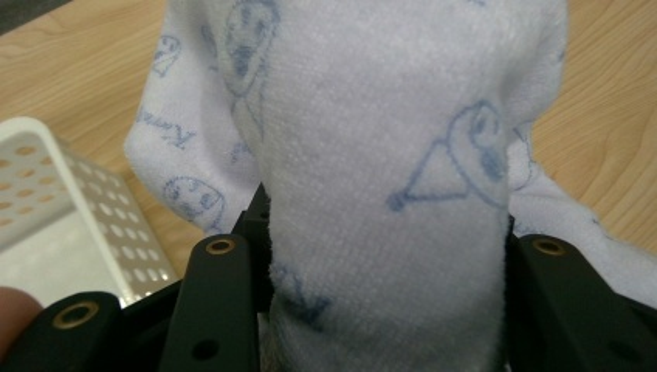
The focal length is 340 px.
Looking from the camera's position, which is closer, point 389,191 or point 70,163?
point 389,191

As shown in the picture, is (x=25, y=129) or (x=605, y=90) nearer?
(x=25, y=129)

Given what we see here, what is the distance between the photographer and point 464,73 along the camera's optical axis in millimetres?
61

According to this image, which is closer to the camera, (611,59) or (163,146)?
(163,146)

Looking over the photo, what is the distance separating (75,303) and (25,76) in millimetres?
309

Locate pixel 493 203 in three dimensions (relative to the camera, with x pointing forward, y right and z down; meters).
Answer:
(0.065, 0.032, 0.003)

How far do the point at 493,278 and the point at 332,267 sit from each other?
34 mm

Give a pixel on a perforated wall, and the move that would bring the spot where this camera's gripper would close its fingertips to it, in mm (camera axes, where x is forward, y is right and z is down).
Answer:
(84, 210), offset (53, -130, 10)

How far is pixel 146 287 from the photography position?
17.5cm

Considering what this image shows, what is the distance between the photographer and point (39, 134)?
0.575 feet

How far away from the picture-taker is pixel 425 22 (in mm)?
60

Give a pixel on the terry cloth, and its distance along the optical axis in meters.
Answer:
(388,155), 0.060 meters

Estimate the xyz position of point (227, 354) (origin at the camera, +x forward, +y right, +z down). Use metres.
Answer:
(0.049, -0.015, 0.025)

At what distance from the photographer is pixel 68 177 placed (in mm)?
168

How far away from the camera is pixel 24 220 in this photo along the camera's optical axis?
0.759 feet

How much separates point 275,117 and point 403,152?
25mm

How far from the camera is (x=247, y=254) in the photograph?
7.4 centimetres

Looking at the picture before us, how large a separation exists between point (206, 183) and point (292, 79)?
73 millimetres

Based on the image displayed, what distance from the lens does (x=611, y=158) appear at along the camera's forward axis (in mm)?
259
